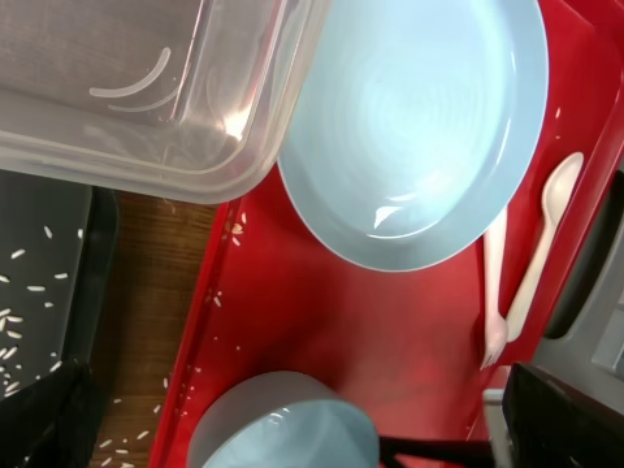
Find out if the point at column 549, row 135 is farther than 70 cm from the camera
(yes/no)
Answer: No.
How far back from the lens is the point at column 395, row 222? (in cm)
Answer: Somewhere near 26.5 cm.
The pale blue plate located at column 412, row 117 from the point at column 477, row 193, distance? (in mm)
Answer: approx 72 mm
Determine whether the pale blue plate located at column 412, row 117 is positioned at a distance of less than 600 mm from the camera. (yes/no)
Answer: Yes.
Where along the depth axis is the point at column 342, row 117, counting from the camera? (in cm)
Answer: It's 22.9 cm away.
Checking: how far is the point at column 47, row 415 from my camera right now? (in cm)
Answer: Roughly 7.5 cm from the viewpoint.
